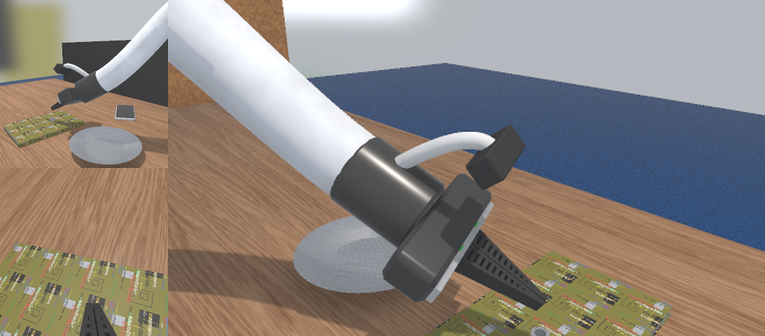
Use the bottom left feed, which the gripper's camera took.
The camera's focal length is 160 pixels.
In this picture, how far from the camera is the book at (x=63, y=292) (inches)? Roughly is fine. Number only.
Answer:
7
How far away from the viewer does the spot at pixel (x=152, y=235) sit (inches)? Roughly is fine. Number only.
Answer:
9
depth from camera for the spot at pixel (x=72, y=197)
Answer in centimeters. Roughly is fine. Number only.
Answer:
30
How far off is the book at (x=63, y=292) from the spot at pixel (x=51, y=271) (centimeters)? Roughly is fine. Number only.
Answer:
3
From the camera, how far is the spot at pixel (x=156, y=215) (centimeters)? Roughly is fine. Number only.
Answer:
24
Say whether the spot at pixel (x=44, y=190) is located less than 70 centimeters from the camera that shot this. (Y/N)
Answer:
Y
